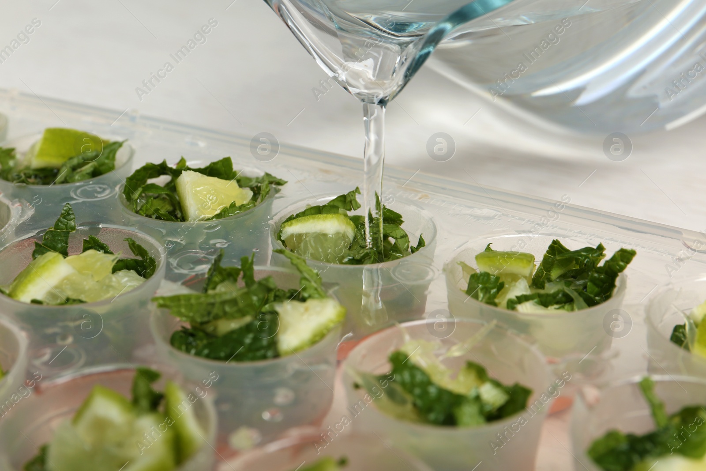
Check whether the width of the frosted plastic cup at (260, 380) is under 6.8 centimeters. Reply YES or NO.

YES

